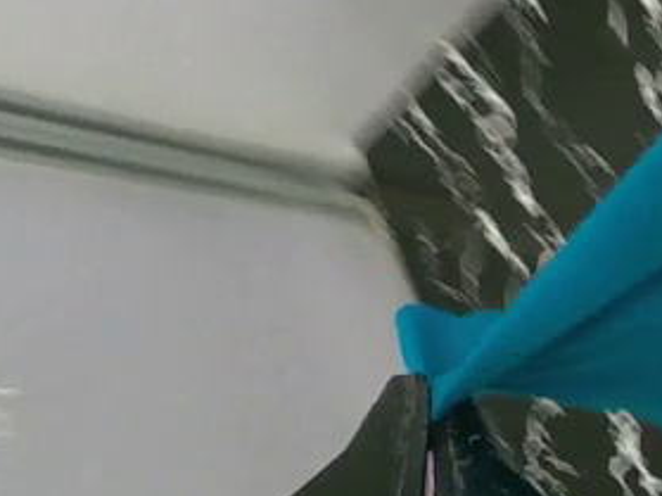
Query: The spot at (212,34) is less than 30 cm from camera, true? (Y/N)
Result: N
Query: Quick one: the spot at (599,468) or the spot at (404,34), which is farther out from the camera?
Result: spot at (404,34)
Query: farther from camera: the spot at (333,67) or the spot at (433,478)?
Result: spot at (333,67)
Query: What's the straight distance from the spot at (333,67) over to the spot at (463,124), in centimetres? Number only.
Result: 9.6
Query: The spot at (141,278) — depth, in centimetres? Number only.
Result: 56.9
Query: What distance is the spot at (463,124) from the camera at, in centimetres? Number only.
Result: 63.0
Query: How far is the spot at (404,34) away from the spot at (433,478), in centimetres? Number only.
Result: 55.5
